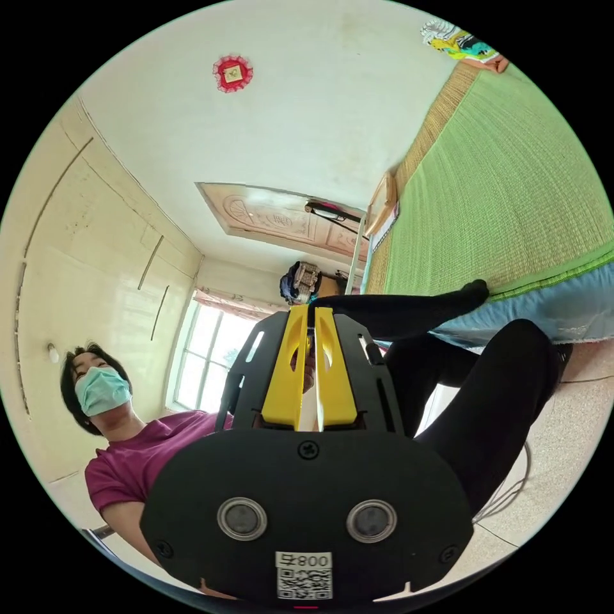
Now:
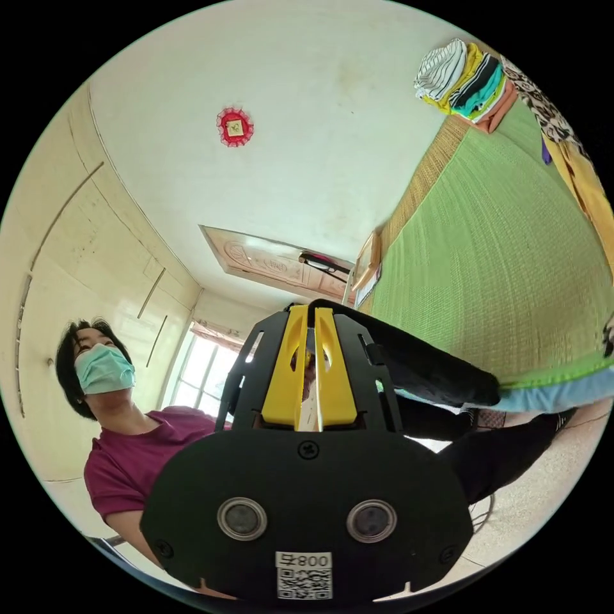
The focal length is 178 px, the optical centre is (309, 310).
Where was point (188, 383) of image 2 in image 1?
[194, 353]
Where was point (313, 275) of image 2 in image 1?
[320, 228]
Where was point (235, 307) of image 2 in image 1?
[238, 271]
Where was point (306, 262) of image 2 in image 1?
[313, 211]
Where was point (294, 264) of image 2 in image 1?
[300, 216]
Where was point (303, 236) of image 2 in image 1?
[311, 182]
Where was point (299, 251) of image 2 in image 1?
[305, 200]
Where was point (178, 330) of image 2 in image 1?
[181, 300]
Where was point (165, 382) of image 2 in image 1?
[171, 355]
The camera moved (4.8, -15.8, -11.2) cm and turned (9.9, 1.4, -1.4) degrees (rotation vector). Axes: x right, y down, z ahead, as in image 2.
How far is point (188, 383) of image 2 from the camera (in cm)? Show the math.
Match in image 1: (194, 353)
Lens distortion: too large to triangulate
Depth ≈ 331.7 cm
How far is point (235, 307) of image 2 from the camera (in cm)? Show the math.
Match in image 1: (238, 271)
Lens distortion: small
With the camera's turn undone = (238, 271) rotated by (-9.9, -1.4, 1.4) degrees = (235, 300)
Shift in y = 300 - 307 = -7 px, too small to triangulate
Depth ≈ 353.9 cm
